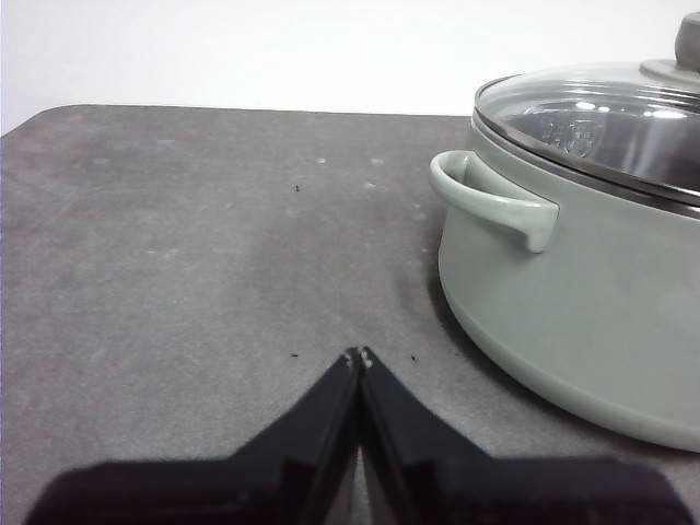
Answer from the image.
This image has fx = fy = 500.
What distance is pixel (x=679, y=410) from the camera at? Give it in meters.

0.221

What distance is pixel (x=550, y=275) from the camera at? Give it in meters.

0.228

What distance is pixel (x=220, y=176) from the camera at? Give it in meters.

0.526

What distance is pixel (x=281, y=98) from the camera at? Give it in meters.

0.751

What distance is pixel (x=90, y=391) from the camera at? Give it in meters.

0.270

What distance is pixel (x=196, y=415) from the camera at? Give it in meters.

0.260

how about pixel (x=238, y=422), is it farther than 0.59 m from the camera

no

